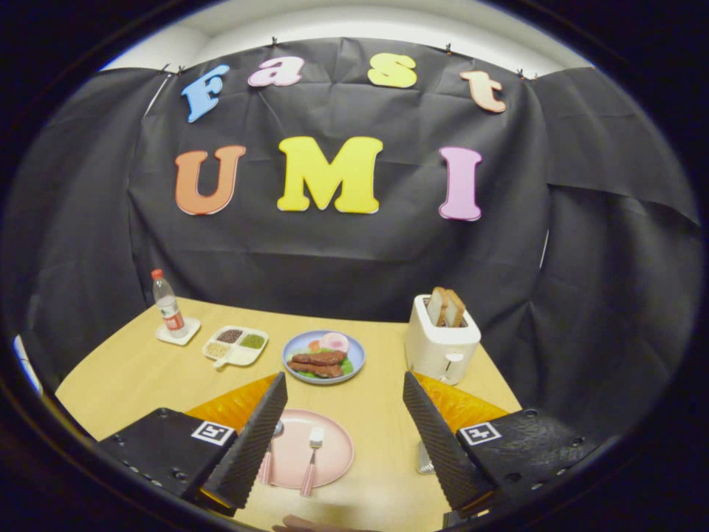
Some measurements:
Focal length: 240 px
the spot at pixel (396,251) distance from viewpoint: 30 inches.
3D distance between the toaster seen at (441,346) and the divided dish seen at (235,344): 20 inches.
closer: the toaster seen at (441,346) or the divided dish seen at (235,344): The toaster.
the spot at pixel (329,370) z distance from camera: 18 inches.
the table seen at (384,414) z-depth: 15 inches.
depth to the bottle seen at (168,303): 19 inches.
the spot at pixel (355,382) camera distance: 19 inches.
